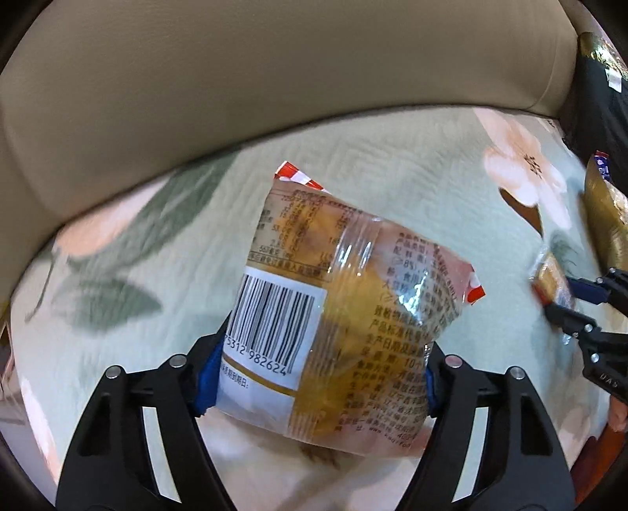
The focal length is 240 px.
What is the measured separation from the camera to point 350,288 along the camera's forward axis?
73 millimetres

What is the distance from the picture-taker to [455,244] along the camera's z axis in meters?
0.143

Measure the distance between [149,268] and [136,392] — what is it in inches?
3.42

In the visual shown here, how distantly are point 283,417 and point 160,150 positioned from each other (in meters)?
0.164

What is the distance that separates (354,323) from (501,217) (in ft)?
0.577

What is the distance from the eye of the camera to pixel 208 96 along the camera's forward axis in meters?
0.111

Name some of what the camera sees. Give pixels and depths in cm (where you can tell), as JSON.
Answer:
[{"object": "clear-wrapped bread bun packet", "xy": [337, 326]}, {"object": "floral sofa cover", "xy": [130, 314], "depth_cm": 11.2}]

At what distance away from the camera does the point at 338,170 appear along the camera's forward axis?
15.3cm

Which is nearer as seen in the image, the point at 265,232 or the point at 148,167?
the point at 265,232

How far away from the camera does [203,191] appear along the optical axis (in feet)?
0.465

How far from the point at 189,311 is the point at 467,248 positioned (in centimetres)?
17.9

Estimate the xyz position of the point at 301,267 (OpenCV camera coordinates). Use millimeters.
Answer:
(-4, 4, 77)

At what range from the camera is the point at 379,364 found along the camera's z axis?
0.233 feet

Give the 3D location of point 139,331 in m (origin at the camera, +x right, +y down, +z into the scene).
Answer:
(-0.102, 0.046, 0.110)

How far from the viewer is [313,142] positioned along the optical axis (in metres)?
0.158

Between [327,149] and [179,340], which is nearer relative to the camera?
[179,340]

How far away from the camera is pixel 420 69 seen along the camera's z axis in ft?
0.461

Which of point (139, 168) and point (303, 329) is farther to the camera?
point (139, 168)
